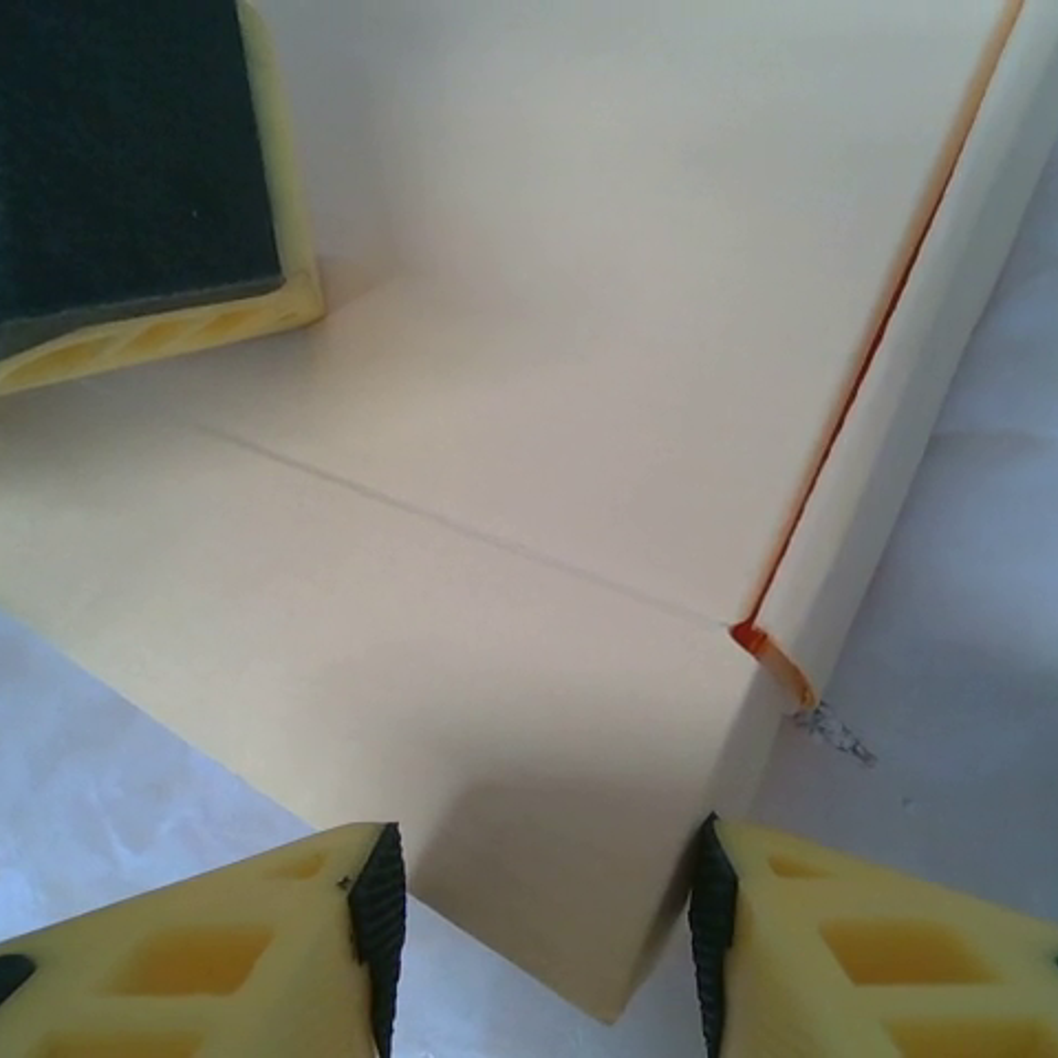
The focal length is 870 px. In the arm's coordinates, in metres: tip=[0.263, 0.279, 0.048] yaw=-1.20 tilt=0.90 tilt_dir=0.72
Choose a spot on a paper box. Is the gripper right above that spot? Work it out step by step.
Paper box: at (439, 556)
Going straight down, the gripper lands at: (549, 865)
Gap right in the picture ≈ -0.013 m
Gap up in the picture ≈ 0.036 m
Picture right, in the arm's axes = (cos(yaw), sin(yaw)) = (cos(-1.20), sin(-1.20)) = (0.362, -0.932)
Picture up, in the arm's axes = (-sin(yaw), cos(yaw)) = (0.932, 0.362)
Move = gap right × picture right + gap up × picture up = -0.013 × (0.362, -0.932) + 0.036 × (0.932, 0.362) = (0.029, 0.025) m
Target = tip + move = (0.263, 0.279) + (0.029, 0.025) = (0.292, 0.304) m
Distance to move = √(0.029² + 0.025²) = 0.038 m
Lined up (within 0.02 m)? 0.038 ≥ 0.02, so no
